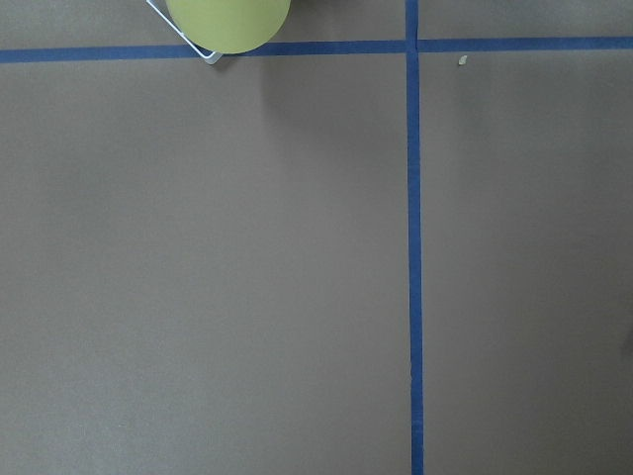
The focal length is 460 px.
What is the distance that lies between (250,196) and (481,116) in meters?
0.19

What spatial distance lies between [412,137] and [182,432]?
0.998 feet

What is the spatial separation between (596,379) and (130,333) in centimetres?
38.5

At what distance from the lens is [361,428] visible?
1.246 ft

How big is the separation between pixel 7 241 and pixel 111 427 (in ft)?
0.56

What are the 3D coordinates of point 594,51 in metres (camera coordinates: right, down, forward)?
(0.220, -0.149, 0.362)

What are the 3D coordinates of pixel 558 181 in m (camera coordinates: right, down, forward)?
(0.193, -0.047, 0.368)

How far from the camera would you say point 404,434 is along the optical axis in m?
0.38

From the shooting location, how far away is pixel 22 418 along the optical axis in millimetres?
375

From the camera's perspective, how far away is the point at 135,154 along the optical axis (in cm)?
36.2

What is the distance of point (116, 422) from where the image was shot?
0.38 metres

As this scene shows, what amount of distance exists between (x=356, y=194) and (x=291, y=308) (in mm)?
106

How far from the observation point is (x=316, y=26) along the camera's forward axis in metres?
0.36

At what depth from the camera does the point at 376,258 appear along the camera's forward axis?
1.215 ft

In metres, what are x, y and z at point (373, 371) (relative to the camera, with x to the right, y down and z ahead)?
(0.046, 0.107, 0.376)

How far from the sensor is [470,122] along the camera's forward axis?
1.195 feet

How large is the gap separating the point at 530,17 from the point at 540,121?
0.08m

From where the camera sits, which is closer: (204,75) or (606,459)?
(204,75)

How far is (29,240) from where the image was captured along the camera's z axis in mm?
366
